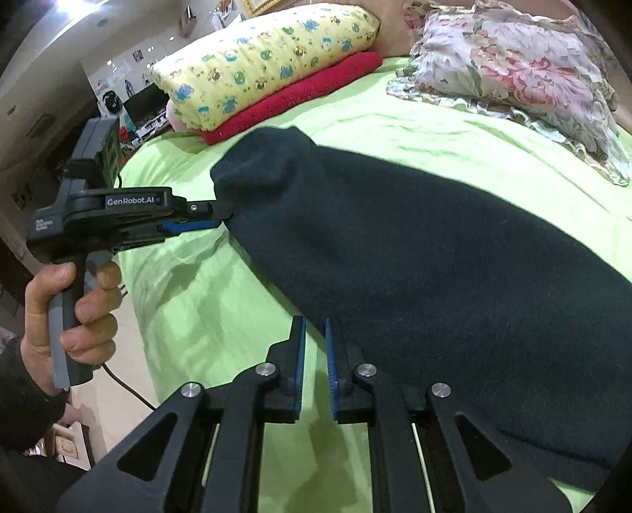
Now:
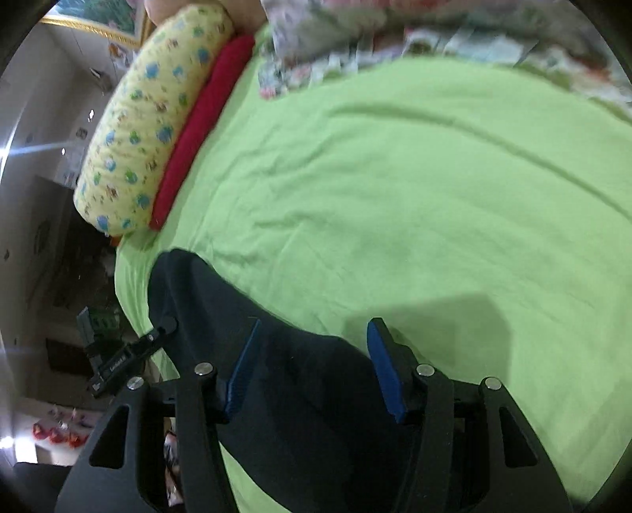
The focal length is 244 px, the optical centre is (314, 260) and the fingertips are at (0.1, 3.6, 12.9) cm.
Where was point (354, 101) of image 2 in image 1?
[481, 123]
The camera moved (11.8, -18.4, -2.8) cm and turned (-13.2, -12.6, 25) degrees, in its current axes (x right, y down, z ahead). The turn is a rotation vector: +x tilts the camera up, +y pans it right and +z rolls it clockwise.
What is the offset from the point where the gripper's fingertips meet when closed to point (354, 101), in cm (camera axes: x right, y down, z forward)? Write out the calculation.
Same point in image 1: (481, 123)
Lens distortion: too large to triangulate
Depth: about 15.9 cm
Right of the camera: about 3.1 cm
Down from the camera: about -12.4 cm
Offset = (right, down, depth) - fingertips = (3.1, -12.4, 15.9) - (0.1, 3.6, 12.9) = (3.0, -16.0, 3.0) cm
Between the fingers? no
